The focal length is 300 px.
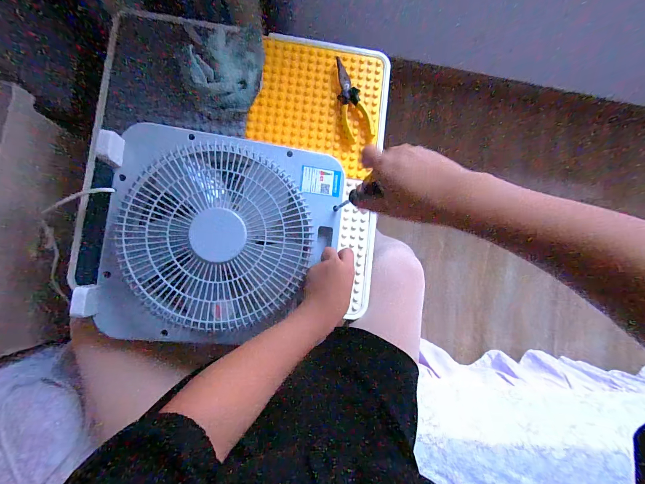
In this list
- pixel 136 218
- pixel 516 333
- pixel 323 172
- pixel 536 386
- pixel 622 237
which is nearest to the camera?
pixel 622 237

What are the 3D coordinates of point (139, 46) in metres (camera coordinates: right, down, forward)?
(-0.282, -0.300, 0.460)

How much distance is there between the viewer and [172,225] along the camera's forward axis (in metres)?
0.390

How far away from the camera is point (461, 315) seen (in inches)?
40.05

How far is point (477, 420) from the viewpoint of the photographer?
60.3 centimetres

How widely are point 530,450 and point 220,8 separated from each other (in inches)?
39.36

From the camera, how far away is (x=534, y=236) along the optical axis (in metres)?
0.233

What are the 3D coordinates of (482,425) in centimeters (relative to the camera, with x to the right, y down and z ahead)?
(31.5, 36.1, 59.5)

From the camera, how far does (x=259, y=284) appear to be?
40.7 cm

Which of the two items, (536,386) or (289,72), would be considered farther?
(536,386)

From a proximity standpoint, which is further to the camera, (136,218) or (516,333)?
(516,333)

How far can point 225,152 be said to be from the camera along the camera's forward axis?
408 millimetres

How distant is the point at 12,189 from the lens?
0.455m

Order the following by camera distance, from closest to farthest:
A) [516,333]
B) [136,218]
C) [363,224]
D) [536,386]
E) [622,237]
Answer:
1. [622,237]
2. [136,218]
3. [363,224]
4. [536,386]
5. [516,333]

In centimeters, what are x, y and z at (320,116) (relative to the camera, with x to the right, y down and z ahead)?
(-0.5, -23.4, 56.2)

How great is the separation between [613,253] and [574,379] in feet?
2.685

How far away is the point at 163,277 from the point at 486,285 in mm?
969

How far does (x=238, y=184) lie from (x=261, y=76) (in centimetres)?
25.3

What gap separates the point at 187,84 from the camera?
0.502 metres

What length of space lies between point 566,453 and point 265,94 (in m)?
0.894

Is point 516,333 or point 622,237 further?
point 516,333

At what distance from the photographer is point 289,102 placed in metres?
0.558

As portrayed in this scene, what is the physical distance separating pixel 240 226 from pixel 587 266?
359 millimetres
